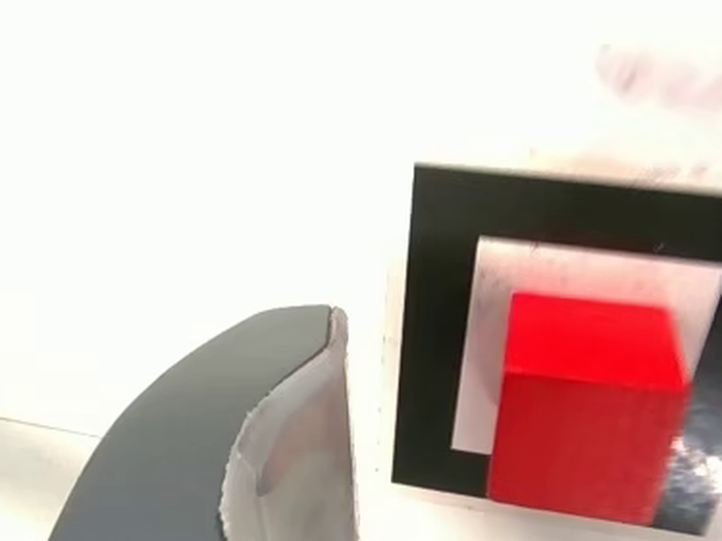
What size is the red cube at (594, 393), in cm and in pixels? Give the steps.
Real span ≈ 5.5 cm
Endpoints: (578, 514), (607, 302)
Span in pixels = √((607 − 578)² + (514 − 302)²) = 214 px
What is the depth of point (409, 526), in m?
0.257
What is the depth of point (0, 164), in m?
0.219
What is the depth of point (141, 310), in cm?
23.5
